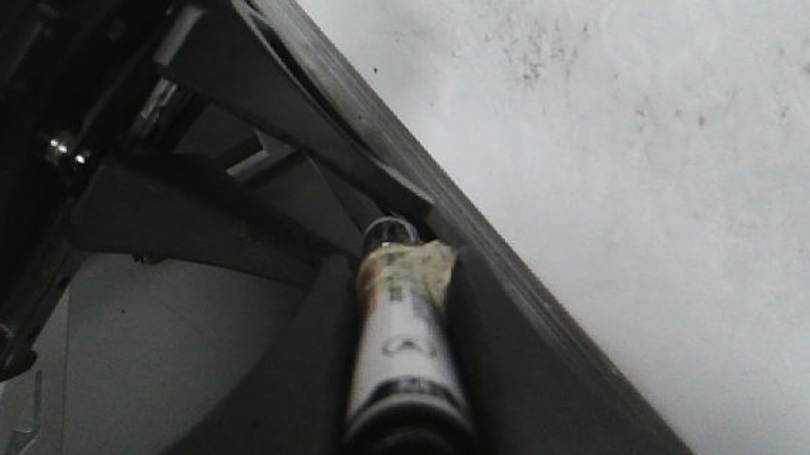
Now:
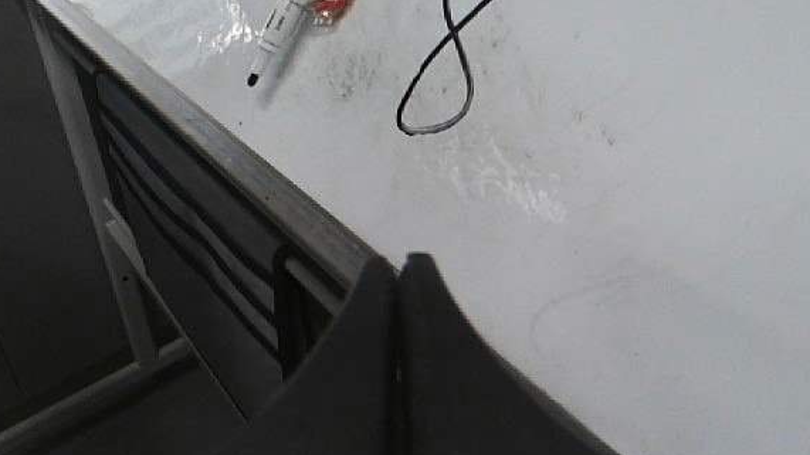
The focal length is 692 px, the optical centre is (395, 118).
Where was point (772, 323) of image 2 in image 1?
out of view
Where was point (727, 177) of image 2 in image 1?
out of view
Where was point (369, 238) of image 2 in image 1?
[566, 302]
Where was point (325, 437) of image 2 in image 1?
on the gripper
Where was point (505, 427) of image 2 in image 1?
on the gripper
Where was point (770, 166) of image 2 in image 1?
out of view
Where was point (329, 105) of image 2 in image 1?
[503, 85]
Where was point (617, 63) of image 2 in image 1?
out of view
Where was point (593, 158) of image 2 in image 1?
out of view
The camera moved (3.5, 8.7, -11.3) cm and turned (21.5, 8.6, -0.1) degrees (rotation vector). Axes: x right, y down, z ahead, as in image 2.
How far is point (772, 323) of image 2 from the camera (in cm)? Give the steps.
Same point in image 1: out of view, so can't triangulate
Estimated depth ≈ 20.0 cm
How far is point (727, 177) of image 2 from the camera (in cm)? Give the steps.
Same point in image 1: out of view, so can't triangulate
Estimated depth ≈ 22.0 cm
